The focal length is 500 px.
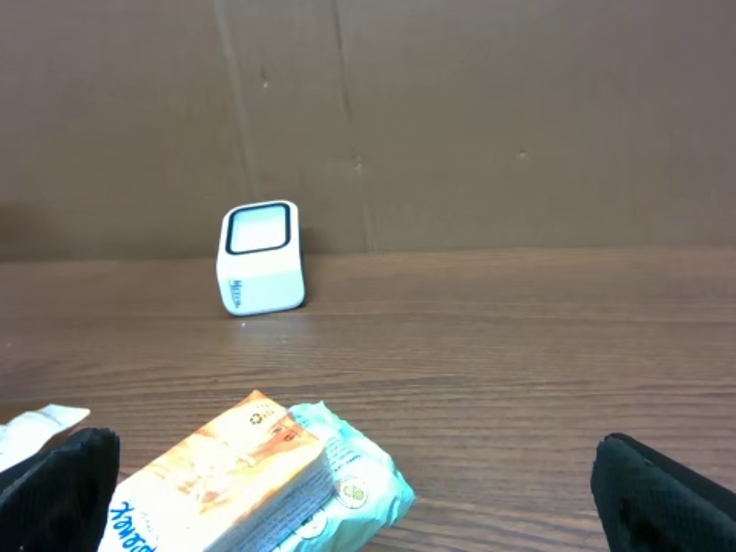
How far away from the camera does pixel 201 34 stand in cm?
57.9

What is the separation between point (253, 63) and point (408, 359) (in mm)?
394

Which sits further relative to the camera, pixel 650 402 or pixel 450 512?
pixel 650 402

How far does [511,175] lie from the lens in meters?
0.570

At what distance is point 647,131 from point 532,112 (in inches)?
4.62

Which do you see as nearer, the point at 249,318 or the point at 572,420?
the point at 572,420

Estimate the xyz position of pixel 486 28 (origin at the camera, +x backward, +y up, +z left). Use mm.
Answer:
(-509, 254, -122)

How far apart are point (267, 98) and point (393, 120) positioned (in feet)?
0.511

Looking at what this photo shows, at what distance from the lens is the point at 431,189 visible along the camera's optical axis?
1.967ft

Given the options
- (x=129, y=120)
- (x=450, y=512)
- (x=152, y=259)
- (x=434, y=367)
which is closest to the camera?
(x=450, y=512)

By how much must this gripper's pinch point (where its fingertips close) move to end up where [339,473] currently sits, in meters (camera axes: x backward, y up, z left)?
(-0.096, -0.041, 0.009)

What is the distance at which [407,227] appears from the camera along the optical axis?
630mm

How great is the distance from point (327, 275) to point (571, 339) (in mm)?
292

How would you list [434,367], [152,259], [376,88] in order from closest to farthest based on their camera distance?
[434,367], [376,88], [152,259]

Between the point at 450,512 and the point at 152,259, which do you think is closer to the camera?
the point at 450,512

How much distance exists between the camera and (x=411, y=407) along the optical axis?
37.7cm

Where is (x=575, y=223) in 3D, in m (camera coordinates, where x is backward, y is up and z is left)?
(-0.578, 0.061, -0.240)

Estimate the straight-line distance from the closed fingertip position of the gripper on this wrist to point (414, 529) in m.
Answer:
0.220

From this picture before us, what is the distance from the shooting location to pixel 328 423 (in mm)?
219

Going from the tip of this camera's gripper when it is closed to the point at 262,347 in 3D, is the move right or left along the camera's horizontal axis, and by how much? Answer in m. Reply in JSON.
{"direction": "left", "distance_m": 0.099}

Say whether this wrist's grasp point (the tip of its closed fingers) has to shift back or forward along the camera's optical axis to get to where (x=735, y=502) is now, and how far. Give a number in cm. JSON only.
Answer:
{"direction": "back", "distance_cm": 2.7}

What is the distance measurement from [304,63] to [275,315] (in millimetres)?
289

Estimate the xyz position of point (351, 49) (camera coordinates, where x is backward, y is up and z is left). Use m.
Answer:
(-0.549, 0.251, 0.018)

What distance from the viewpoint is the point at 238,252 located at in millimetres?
530

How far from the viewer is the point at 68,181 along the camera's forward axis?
0.722m

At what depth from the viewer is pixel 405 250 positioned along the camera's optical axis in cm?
64.3

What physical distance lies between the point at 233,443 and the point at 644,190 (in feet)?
1.732
